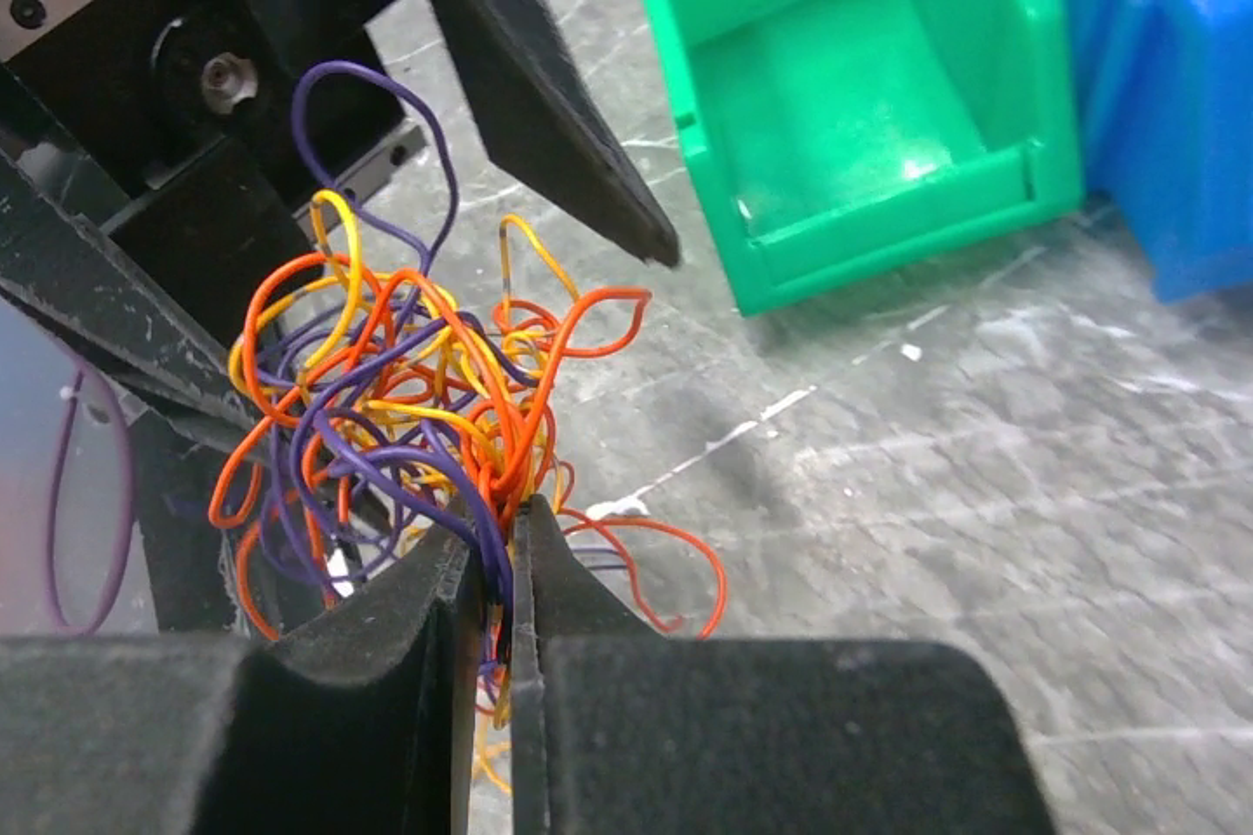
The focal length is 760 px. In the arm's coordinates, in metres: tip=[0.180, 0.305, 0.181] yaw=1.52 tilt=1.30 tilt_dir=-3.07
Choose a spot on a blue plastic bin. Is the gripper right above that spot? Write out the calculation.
Blue plastic bin: pixel (1163, 51)
Spot straight below the gripper: (499, 508)
Gap right in the picture ~ 0.160 m
Gap up in the picture ~ 0.128 m
Picture right, in the arm's axes = (cos(yaw), sin(yaw)) = (cos(1.52), sin(1.52)) = (0.051, 0.999)
Picture up, in the arm's axes = (-sin(yaw), cos(yaw)) = (-0.999, 0.051)
Move = gap right * picture right + gap up * picture up = 0.160 * (0.051, 0.999) + 0.128 * (-0.999, 0.051) = (-0.120, 0.166) m
Target = tip + move = (0.180, 0.305) + (-0.120, 0.166) = (0.060, 0.471) m
Distance to move = sqrt((-0.120)**2 + 0.166**2) = 0.205 m
Lined up (within 0.02 m)? 0.205 >= 0.02, so no
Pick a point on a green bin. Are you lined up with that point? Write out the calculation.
Green bin: pixel (876, 112)
Spot straight below the gripper: (499, 508)
Gap right in the picture ~ 0.100 m
Gap up in the picture ~ 0.209 m
Picture right, in the arm's axes = (cos(yaw), sin(yaw)) = (cos(1.52), sin(1.52)) = (0.051, 0.999)
Picture up, in the arm's axes = (-sin(yaw), cos(yaw)) = (-0.999, 0.051)
Move = gap right * picture right + gap up * picture up = 0.100 * (0.051, 0.999) + 0.209 * (-0.999, 0.051) = (-0.204, 0.111) m
Target = tip + move = (0.180, 0.305) + (-0.204, 0.111) = (-0.024, 0.416) m
Distance to move = sqrt((-0.204)**2 + 0.111**2) = 0.232 m
Lined up (within 0.02 m)? 0.232 >= 0.02, so no
